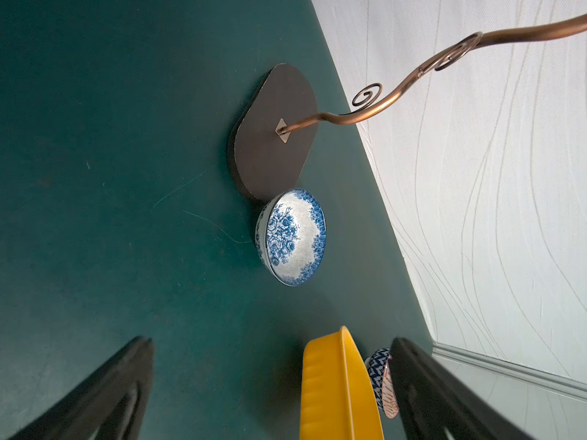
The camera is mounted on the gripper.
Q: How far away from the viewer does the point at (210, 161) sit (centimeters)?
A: Roughly 28.4 centimeters.
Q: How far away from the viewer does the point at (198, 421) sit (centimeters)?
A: Roughly 26.3 centimeters.
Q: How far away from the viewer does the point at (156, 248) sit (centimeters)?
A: Roughly 23.7 centimeters.
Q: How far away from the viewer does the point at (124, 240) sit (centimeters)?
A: Roughly 21.6 centimeters.
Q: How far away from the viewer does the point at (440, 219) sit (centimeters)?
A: Roughly 61.1 centimeters.
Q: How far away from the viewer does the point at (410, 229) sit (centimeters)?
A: Roughly 66.4 centimeters.
